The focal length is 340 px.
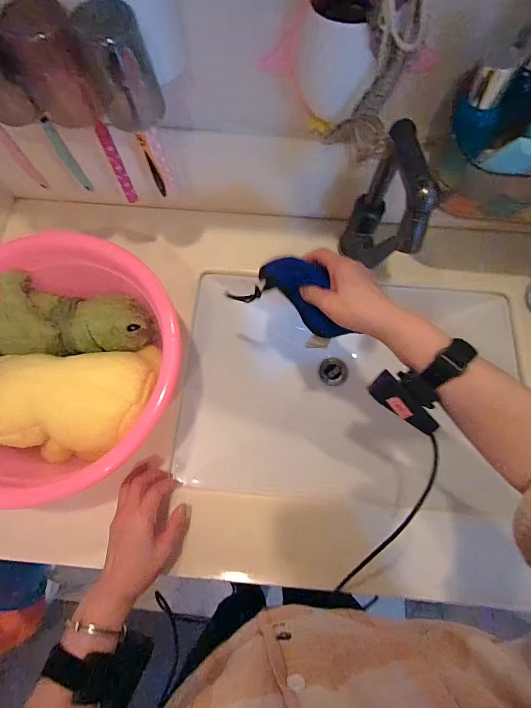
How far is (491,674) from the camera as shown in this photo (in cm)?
22.0

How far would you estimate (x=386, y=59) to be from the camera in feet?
1.027

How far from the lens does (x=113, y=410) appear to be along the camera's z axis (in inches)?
16.35

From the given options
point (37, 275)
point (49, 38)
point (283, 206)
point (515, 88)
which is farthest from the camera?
point (283, 206)

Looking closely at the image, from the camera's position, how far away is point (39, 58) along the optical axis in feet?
1.086

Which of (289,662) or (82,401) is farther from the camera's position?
(82,401)

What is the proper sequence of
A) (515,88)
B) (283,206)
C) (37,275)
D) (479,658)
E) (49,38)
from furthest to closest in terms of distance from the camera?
(283,206)
(37,275)
(515,88)
(49,38)
(479,658)

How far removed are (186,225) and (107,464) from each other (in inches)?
16.82

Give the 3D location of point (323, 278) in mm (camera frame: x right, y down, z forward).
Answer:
(68, -89, 393)

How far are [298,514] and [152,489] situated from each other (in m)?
0.216

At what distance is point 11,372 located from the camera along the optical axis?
0.405 m

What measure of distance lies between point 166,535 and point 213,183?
53.1 cm

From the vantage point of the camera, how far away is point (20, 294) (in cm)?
44.1

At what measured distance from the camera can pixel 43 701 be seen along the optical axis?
305mm

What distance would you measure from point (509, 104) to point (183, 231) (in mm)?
482

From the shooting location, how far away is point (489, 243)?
0.579 metres

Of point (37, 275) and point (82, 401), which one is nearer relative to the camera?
point (82, 401)

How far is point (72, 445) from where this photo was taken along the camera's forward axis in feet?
1.417

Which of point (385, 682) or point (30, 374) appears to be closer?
point (385, 682)

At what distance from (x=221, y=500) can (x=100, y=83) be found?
21.04 inches

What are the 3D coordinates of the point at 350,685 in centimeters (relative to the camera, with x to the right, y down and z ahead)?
(5.5, 21.6, 22.1)

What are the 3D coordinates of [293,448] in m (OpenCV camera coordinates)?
(0.050, 0.171, 0.609)

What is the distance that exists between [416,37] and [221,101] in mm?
259
